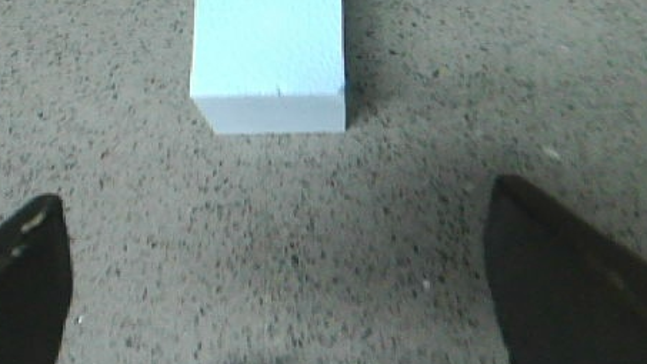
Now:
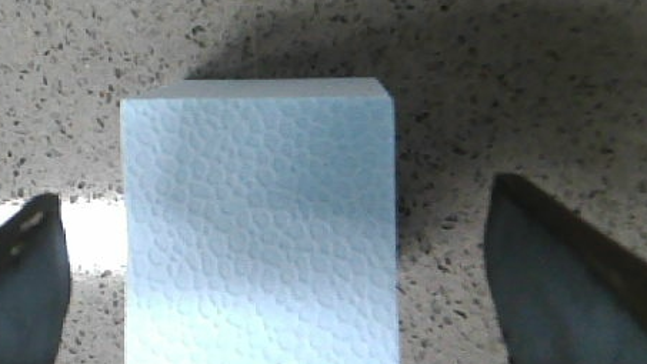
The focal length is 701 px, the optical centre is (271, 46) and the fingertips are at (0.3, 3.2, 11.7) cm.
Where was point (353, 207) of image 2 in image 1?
[318, 3]
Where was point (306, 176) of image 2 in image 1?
out of view
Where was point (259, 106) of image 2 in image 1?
out of view
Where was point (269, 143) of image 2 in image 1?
out of view
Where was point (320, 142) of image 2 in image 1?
out of view
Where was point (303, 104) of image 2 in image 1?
out of view
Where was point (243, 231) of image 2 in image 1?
[259, 16]
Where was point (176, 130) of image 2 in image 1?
out of view
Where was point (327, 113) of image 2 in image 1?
out of view
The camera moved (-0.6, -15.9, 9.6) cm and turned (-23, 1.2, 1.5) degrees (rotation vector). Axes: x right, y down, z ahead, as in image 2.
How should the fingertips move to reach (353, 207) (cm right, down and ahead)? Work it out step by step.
Match in image 1: (318, 3)
Lens distortion: small
Without the rotation = (318, 3) rotated by (23, -1.2, -1.5) degrees = (302, -305)
Shift in y = -305 - 207 = -512 px
Pixels from centre = -305 - 46 = -351 px
Depth = (focal length * move down - pixels from centre * move ahead) / shift = (701 * (-15.9) - (-351) * 9.6) / (-512) = (-11145.9 - (-3369.6)) / (-512) = -7776.3 / (-512) = 15.2 cm
Right of the camera = (x - centre x) * depth / focal length = (353 - 271) * 15.2 / 701 = 1.8 cm
Down from the camera = (y - centre y) * depth / focal length = (207 - 46) * 15.2 / 701 = 3.5 cm
Offset = (right, down, depth) - fingertips = (1.8, 3.5, 15.2) - (0.3, 3.2, 11.7) = (1.5, 0.3, 3.5) cm
If I closed now, would that point be between the fingertips? no
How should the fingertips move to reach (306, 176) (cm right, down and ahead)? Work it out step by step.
Match in image 1: out of view, so can't triangulate
Estimated depth ≈ 15.3 cm
Right of the camera = (x - centre x) * depth / focal length = (306 - 271) * 15.3 / 701 = 0.8 cm
Down from the camera = (y - centre y) * depth / focal length = (176 - 46) * 15.3 / 701 = 2.8 cm
Offset = (right, down, depth) - fingertips = (0.8, 2.8, 15.3) - (0.3, 3.2, 11.7) = (0.5, -0.4, 3.6) cm
If I closed now, would that point be between the fingertips? no
